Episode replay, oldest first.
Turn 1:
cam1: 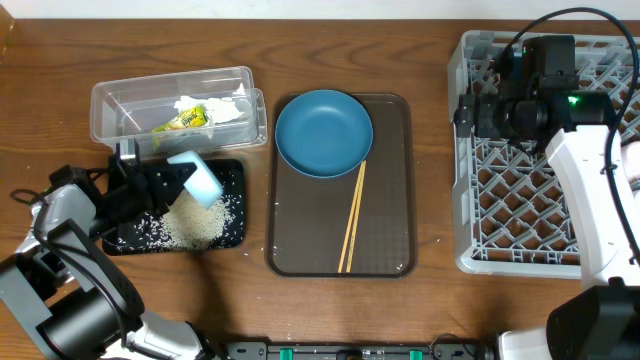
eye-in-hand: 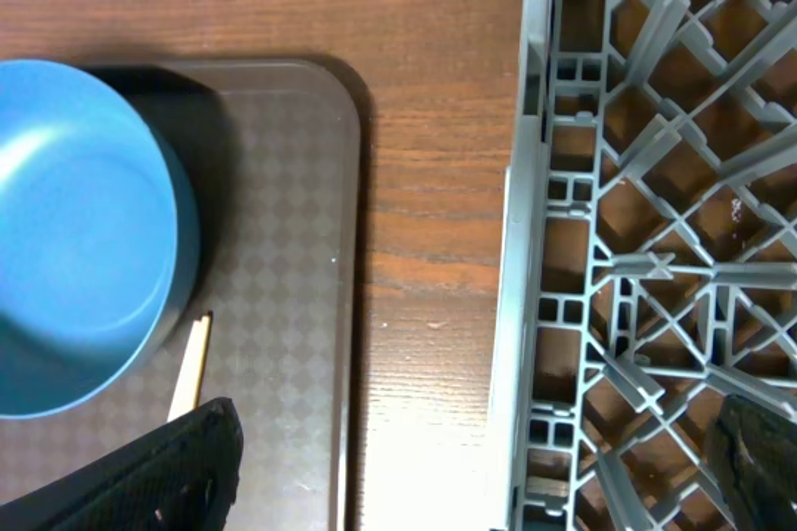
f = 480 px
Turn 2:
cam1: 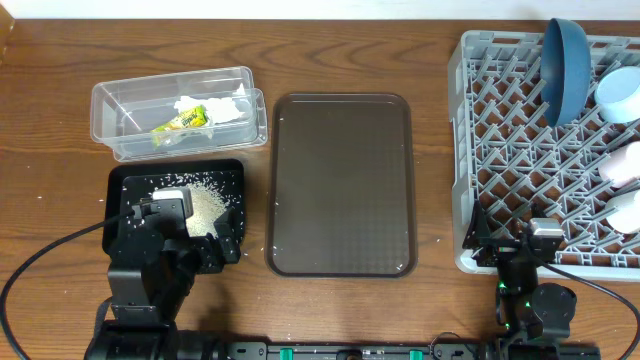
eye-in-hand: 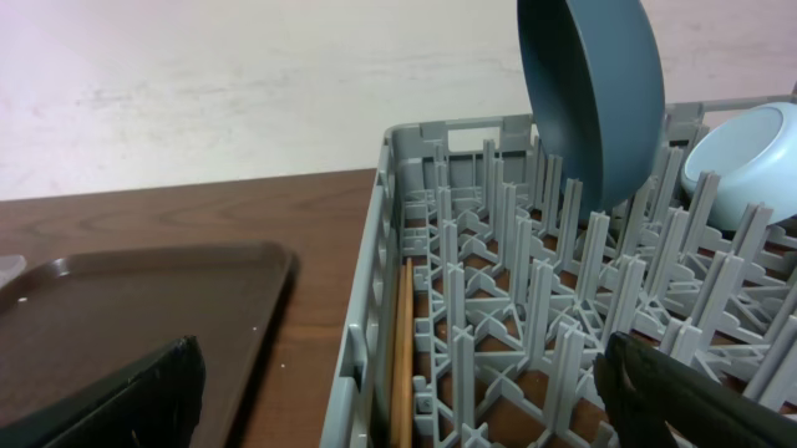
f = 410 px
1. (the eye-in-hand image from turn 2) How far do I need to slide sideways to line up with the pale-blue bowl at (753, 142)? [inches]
right: 11.7
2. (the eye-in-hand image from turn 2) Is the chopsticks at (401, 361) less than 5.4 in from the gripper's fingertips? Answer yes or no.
No
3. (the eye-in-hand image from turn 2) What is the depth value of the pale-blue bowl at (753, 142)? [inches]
13.0
